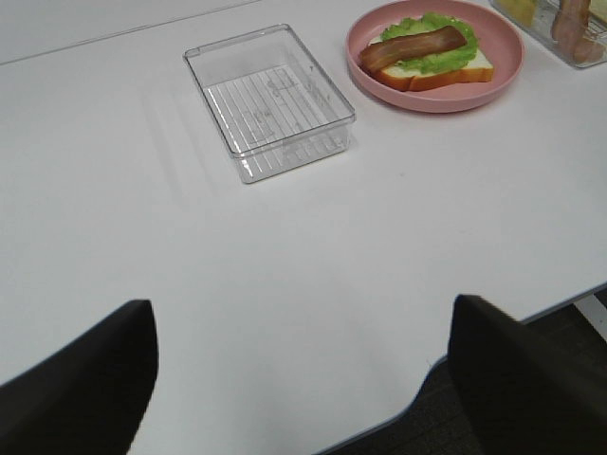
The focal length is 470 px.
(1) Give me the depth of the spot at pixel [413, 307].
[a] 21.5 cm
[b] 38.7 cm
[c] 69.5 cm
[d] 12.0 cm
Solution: [b] 38.7 cm
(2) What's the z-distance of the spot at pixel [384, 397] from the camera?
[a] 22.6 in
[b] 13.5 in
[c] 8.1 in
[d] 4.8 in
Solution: [b] 13.5 in
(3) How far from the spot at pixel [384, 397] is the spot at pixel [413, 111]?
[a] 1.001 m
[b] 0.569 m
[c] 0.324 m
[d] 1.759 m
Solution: [c] 0.324 m
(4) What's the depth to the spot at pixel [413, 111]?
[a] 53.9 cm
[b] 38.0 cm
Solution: [a] 53.9 cm
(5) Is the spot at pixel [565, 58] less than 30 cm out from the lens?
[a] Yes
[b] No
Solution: [b] No
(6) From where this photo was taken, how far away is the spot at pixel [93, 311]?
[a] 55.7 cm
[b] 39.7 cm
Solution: [b] 39.7 cm
